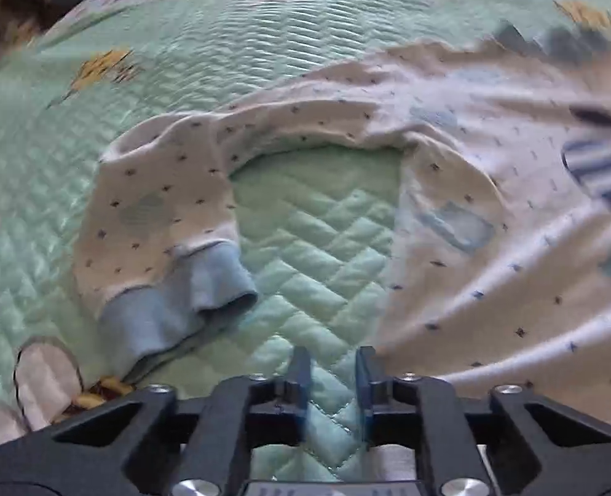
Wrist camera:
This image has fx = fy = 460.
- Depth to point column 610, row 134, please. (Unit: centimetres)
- The camera is 24 cm from point column 610, row 134.
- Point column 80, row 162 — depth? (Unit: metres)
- Its depth is about 0.33 m.
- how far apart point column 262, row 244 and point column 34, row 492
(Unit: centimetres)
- Somewhere around 18 cm.
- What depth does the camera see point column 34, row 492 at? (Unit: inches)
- 2 in from the camera.
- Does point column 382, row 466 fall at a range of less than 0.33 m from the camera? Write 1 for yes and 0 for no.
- 1
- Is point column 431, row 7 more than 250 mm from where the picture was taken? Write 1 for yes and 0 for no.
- 1
